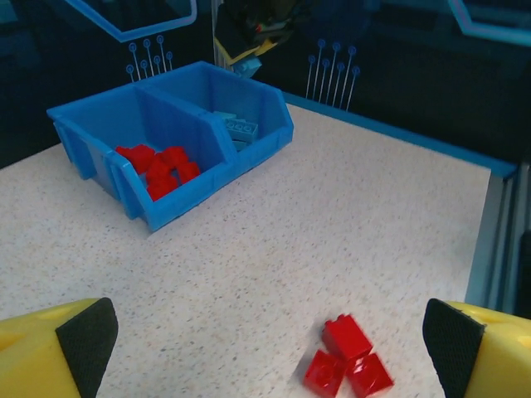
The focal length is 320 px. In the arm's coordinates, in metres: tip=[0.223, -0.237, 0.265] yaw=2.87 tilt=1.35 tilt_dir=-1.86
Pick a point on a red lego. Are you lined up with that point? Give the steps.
Red lego: at (367, 376)
Going straight down, the gripper lands: below the image
Gap right in the image ≈ 0.105 m
Gap up in the image ≈ 0.075 m
Image right, in the arm's axes = (cos(yaw), sin(yaw)) = (cos(2.87), sin(2.87)) = (-0.963, 0.268)
Image up, in the arm's axes = (-sin(yaw), cos(yaw)) = (-0.268, -0.963)
Move = gap right × image right + gap up × image up = 0.105 × (-0.963, 0.268) + 0.075 × (-0.268, -0.963) = (-0.121, -0.044) m
Target = tip + move = (0.223, -0.237) + (-0.121, -0.044) = (0.102, -0.281) m
Distance to move = √((-0.121)² + (-0.044)²) = 0.129 m
Lined up (within 0.02 m)? 0.129 ≥ 0.02, so no
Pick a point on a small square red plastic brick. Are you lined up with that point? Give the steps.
Small square red plastic brick: at (323, 377)
Going straight down, the gripper lands: below the image
Gap right in the image ≈ 0.064 m
Gap up in the image ≈ 0.073 m
Image right, in the arm's axes = (cos(yaw), sin(yaw)) = (cos(2.87), sin(2.87)) = (-0.963, 0.268)
Image up, in the arm's axes = (-sin(yaw), cos(yaw)) = (-0.268, -0.963)
Move = gap right × image right + gap up × image up = 0.064 × (-0.963, 0.268) + 0.073 × (-0.268, -0.963) = (-0.081, -0.053) m
Target = tip + move = (0.223, -0.237) + (-0.081, -0.053) = (0.142, -0.290) m
Distance to move = √((-0.081)² + (-0.053)²) = 0.097 m
Lined up (within 0.02 m)? 0.097 ≥ 0.02, so no
